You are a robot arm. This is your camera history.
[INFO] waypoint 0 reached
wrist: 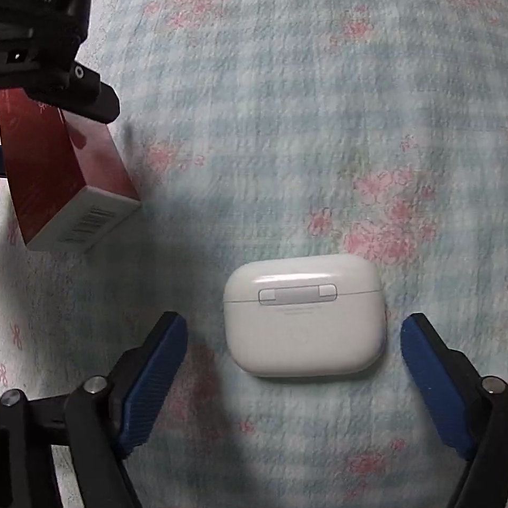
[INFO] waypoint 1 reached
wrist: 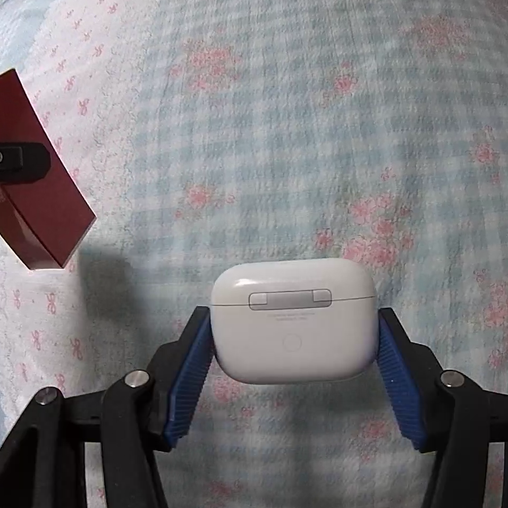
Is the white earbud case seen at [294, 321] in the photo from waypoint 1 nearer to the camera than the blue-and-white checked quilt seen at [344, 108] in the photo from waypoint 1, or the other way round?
The white earbud case.
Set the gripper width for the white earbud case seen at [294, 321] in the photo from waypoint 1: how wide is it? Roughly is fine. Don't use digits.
Six centimetres.
